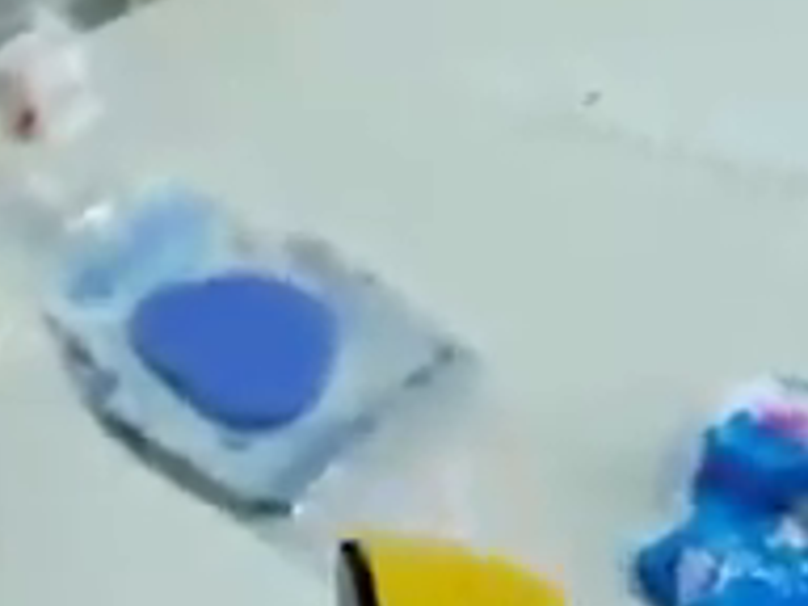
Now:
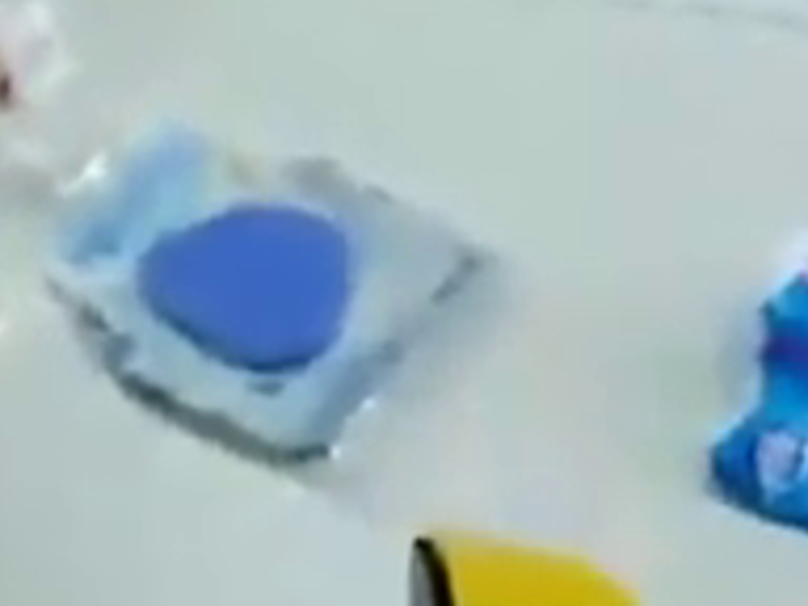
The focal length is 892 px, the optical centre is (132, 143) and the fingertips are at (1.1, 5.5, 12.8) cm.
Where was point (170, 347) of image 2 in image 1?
[150, 390]
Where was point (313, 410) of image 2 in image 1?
[279, 469]
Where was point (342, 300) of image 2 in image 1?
[322, 373]
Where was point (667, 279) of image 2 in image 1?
[621, 393]
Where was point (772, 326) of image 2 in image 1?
[711, 450]
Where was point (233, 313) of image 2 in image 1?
[215, 369]
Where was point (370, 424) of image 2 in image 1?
[332, 488]
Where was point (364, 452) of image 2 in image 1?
[322, 513]
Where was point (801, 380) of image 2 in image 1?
[729, 505]
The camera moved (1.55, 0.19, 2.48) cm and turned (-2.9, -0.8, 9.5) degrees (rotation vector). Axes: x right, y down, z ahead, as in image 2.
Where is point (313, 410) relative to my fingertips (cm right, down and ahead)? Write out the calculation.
In image 1: (279, 469)
Lens distortion: too large to triangulate
Depth by eye: about 29.4 cm
Right of the camera: about 6.2 cm
Down from the camera: about 9.2 cm
From the fingertips = (right, down, depth) - fingertips = (6.2, 9.2, 29.4) - (1.1, 5.5, 12.8) = (5.1, 3.7, 16.6) cm
Would closing now pinch that exact spot? no
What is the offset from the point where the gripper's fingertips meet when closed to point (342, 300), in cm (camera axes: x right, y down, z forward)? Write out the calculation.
In image 1: (322, 373)
Lens distortion: too large to triangulate
Depth by eye: about 32.7 cm
Right of the camera: about 7.9 cm
Down from the camera: about 6.0 cm
From the fingertips = (right, down, depth) - fingertips = (7.9, 6.0, 32.7) - (1.1, 5.5, 12.8) = (6.8, 0.5, 19.9) cm
Would closing now pinch that exact spot? no
